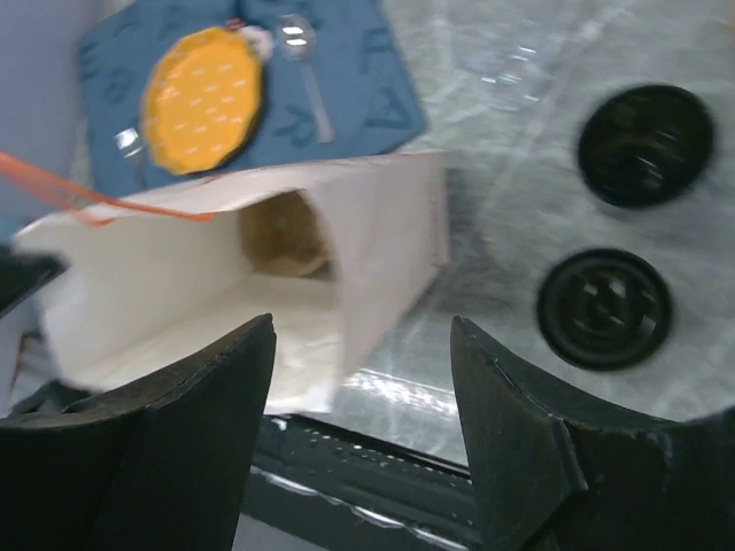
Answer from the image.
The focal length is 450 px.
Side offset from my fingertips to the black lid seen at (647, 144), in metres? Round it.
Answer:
right: 0.22 m
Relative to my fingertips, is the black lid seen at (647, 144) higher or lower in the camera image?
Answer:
higher
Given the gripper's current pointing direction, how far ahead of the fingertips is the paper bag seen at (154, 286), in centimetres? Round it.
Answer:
14 cm
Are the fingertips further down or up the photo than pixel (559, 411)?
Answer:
up
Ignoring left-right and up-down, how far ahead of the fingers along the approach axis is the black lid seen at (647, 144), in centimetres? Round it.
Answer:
22 cm
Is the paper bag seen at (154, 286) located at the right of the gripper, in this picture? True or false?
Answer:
false
